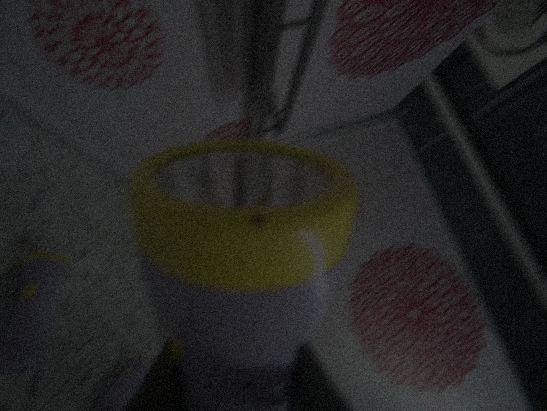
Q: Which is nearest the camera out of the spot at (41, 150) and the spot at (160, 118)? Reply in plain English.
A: Closer: the spot at (41, 150)
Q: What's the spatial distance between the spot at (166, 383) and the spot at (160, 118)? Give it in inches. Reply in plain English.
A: Roughly 20.2 inches in a straight line.
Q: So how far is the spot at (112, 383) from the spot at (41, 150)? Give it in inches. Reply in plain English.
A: It comes to 15.2 inches.
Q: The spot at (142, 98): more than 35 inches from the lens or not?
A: no
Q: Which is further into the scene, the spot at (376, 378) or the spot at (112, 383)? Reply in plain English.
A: It would be the spot at (376, 378).
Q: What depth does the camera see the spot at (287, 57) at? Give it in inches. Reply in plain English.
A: That's 17.6 inches.
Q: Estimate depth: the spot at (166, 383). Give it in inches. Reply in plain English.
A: Looks like 2.4 inches.
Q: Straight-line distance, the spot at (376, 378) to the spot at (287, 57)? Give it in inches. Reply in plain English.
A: Just about 31.5 inches.
